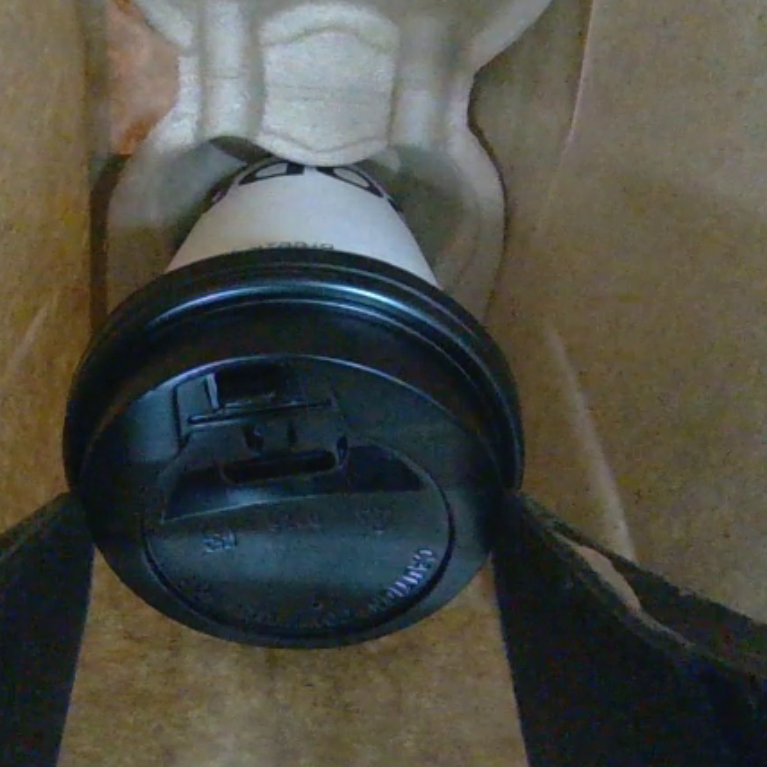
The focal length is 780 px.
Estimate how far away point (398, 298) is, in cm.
13.0
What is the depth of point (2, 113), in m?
0.19
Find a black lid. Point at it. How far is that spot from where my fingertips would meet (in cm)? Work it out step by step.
Where the fingertips would meet: at (290, 499), depth ≈ 14.9 cm
Black lid: at (296, 422), depth ≈ 12.6 cm
Forward = object depth − fingertip depth = 12.6 − 14.9 = -2.3 cm
Right of the fingertips ≈ 0.1 cm
Down from the fingertips ≈ -1.5 cm
Distance = √(forward² + right² + down²) = √((-2.3)² + 0.1² + (-1.5)²) = 2.7 cm
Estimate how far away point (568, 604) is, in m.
0.09
